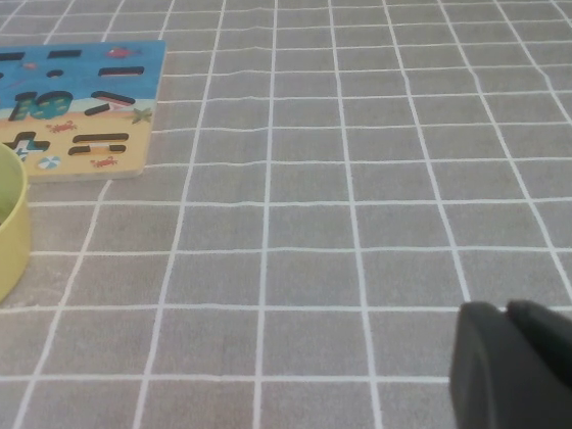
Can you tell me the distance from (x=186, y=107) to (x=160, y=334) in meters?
0.199

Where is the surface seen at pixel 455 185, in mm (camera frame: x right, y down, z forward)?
(94, -16, 348)

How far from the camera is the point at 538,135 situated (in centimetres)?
38.2

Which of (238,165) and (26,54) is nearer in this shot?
(238,165)

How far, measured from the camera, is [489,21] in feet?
1.657

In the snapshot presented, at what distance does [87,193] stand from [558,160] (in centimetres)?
27.1

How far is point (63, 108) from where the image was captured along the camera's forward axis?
1.392 feet

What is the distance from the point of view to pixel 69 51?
19.34 inches

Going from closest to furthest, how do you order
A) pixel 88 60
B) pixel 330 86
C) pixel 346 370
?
pixel 346 370, pixel 330 86, pixel 88 60

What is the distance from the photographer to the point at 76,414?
9.65 inches

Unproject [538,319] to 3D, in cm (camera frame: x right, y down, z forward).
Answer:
(4.2, 1.8, 10.6)

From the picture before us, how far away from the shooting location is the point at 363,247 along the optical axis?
0.312 m

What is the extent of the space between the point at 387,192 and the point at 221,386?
15.0 centimetres

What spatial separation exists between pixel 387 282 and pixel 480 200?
0.081 metres

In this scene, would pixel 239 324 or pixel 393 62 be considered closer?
pixel 239 324

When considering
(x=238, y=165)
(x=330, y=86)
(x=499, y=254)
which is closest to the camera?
(x=499, y=254)

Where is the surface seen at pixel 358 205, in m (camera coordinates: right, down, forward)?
(0.039, -0.005, 0.338)

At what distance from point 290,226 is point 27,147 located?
184 mm

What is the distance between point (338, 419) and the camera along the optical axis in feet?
0.785

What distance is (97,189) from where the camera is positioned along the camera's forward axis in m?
0.359

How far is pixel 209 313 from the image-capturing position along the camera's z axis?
283 millimetres

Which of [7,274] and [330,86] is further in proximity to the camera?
[330,86]

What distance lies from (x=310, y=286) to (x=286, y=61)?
0.234 m
